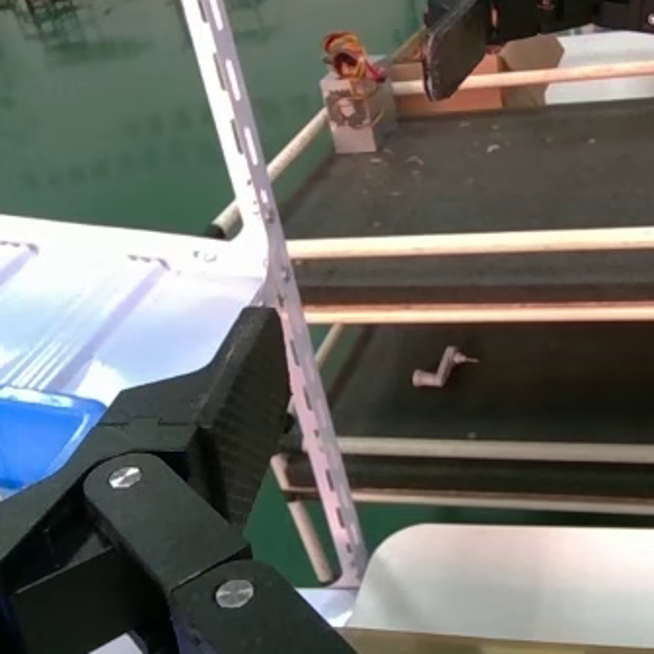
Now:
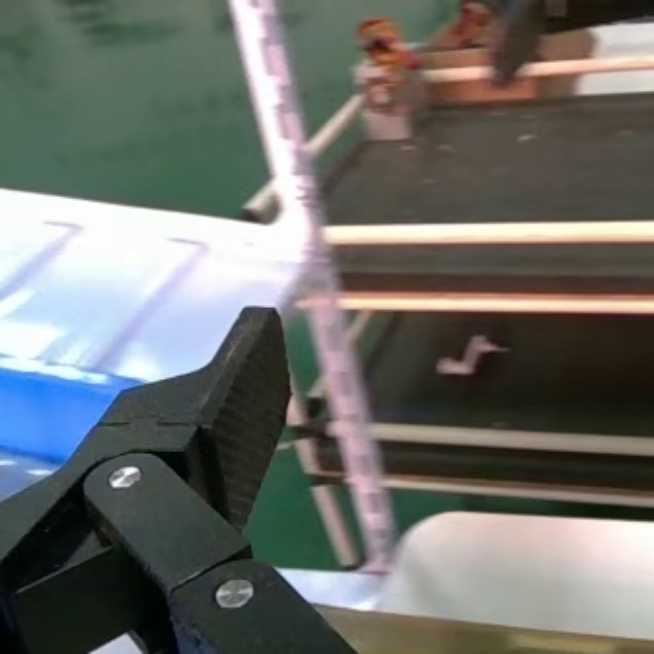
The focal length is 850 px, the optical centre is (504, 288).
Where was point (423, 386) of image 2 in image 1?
[395, 399]
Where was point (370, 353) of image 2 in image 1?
[341, 367]
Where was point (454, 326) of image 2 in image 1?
[425, 338]
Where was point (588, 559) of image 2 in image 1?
[562, 567]
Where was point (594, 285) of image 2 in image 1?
[563, 293]
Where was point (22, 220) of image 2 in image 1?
out of view
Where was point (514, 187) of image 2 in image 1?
[482, 198]
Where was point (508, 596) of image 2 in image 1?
[480, 607]
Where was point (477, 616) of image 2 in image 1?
[449, 628]
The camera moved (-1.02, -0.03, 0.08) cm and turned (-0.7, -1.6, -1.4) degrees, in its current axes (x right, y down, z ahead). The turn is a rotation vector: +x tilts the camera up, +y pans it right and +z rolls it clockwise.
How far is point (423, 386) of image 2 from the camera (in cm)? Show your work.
Match in image 1: (395, 399)
Lens distortion: small
With the camera's turn undone = (395, 399) rotated by (0.7, 1.6, 1.4) degrees = (417, 386)
Disparity in x = 417 - 423 = -6 px, too small to triangulate
Depth ~ 147.9 cm
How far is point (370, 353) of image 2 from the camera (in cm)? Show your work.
Match in image 1: (341, 367)
Lens distortion: small
With the camera's turn undone = (341, 367) rotated by (0.7, 1.6, 1.4) degrees = (364, 352)
Disparity in x = 364 - 370 = -6 px, too small to triangulate
Depth ~ 155.6 cm
